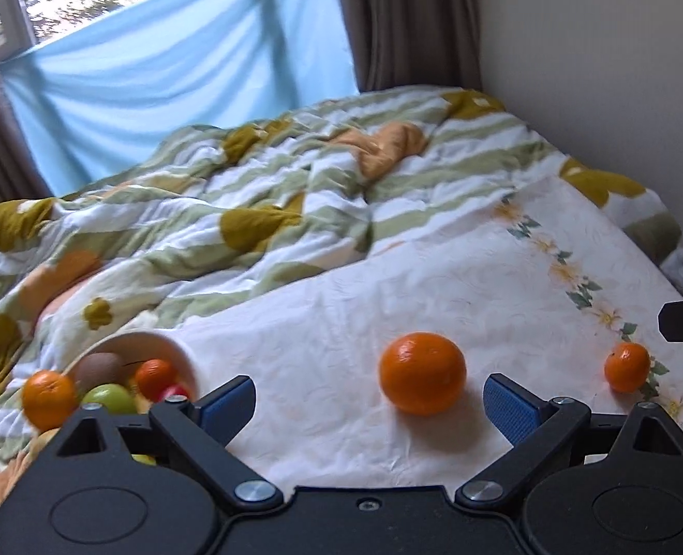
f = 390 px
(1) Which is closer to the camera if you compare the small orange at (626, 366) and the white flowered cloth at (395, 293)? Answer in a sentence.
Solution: Of the small orange at (626, 366) and the white flowered cloth at (395, 293), nearest the camera position is the small orange.
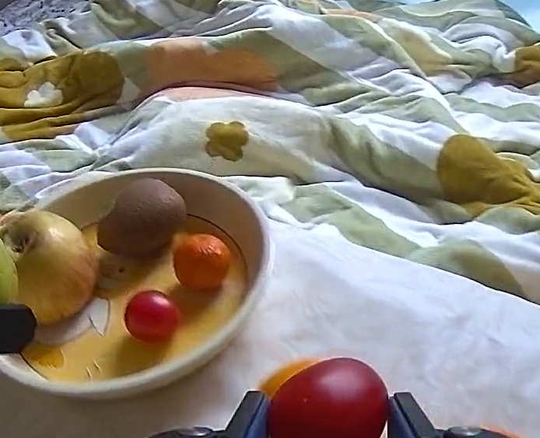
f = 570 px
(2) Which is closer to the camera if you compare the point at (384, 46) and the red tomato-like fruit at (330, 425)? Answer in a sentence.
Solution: Of the point at (384, 46) and the red tomato-like fruit at (330, 425), nearest the camera position is the red tomato-like fruit at (330, 425).
